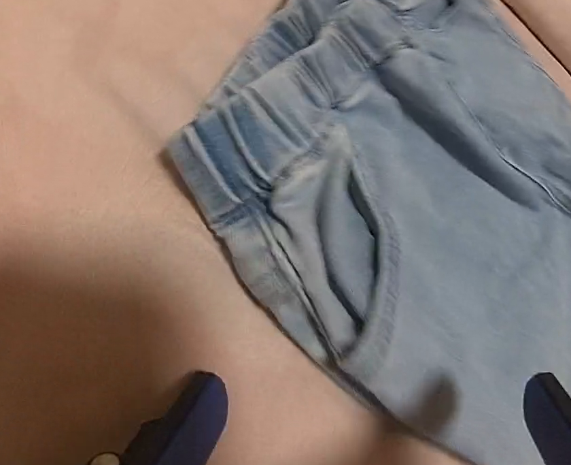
**Question:** Give me the depth of point (257,404). [centimeters] Use a full sentence.
**Answer:** From the lens, point (257,404) is about 9.7 cm away.

**Question:** Between point (231,244) and point (53,431), which is further from where the shot was taken? Use a full sentence.
**Answer:** Between point (53,431) and point (231,244), the one lying at greater depth is point (231,244).

**Question:** What's the depth to point (103,78) (centimeters)? Use a full sentence.
**Answer:** The distance between the lens and point (103,78) is 11.4 cm.

